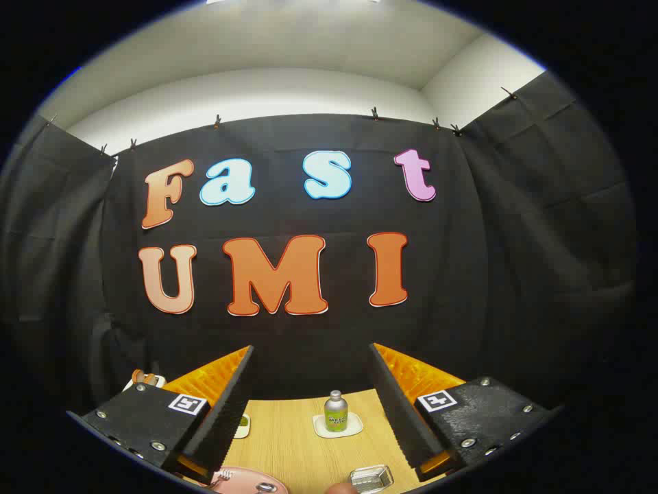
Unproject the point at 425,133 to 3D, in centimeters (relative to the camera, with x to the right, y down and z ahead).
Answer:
(53.4, -70.5, 98.8)

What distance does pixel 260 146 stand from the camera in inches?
32.78

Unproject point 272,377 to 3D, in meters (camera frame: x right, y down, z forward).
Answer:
(-0.209, 0.574, 0.705)

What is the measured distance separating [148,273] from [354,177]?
3.121 feet

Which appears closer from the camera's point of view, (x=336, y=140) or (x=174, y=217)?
(x=174, y=217)

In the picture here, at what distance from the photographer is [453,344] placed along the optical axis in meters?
0.81

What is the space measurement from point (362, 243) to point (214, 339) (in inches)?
27.50

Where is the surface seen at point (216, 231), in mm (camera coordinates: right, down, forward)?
(-409, -68, 745)

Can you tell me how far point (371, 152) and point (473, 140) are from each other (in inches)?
26.78

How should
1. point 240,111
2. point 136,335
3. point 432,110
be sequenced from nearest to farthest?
point 136,335, point 240,111, point 432,110

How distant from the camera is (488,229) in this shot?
0.89 metres

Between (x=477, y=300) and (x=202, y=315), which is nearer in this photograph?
(x=202, y=315)

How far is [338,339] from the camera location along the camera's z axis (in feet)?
2.49

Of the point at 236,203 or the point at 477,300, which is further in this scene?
the point at 477,300

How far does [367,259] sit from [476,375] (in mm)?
889

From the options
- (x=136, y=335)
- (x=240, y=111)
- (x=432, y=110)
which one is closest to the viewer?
(x=136, y=335)

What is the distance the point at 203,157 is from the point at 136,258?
577mm

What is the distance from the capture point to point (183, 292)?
703 millimetres

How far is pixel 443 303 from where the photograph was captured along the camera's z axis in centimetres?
83.0

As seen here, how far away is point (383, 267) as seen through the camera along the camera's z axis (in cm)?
81.0

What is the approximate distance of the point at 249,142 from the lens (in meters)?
0.83

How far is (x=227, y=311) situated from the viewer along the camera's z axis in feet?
2.36

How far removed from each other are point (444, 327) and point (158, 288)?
1.20 meters
